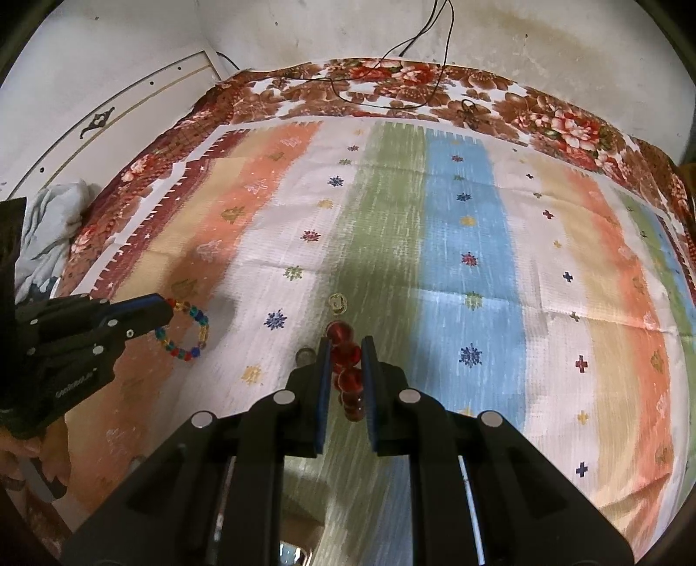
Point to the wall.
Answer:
[543,52]

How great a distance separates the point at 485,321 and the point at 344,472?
19.0cm

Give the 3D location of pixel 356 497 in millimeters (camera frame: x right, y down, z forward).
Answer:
(7, 168, 159)

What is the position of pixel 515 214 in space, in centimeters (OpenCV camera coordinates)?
(24.2, -9.7, 32.2)

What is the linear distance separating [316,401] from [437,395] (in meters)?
0.17

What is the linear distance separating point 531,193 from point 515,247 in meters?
0.16

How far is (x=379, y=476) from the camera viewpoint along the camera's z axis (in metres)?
0.17

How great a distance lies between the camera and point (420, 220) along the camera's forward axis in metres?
0.32

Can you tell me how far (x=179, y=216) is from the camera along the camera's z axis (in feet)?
1.22

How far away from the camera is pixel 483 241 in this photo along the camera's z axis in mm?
297

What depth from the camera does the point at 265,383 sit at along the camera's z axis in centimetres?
21.9

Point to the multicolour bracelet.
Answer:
[187, 331]

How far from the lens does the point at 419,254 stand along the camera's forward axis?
0.29 meters

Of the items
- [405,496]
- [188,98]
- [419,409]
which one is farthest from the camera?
[188,98]

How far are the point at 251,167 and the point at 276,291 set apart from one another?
0.916 feet

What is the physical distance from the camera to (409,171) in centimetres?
38.8

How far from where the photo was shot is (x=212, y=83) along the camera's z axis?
0.77m

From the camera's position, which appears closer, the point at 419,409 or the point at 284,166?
the point at 419,409
